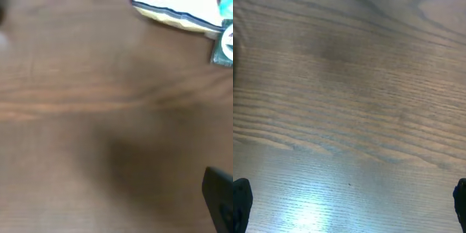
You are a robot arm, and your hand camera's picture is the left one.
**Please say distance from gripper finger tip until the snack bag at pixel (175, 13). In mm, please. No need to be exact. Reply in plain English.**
The separation between the fingertips and the snack bag at pixel (175, 13) measures 289 millimetres.

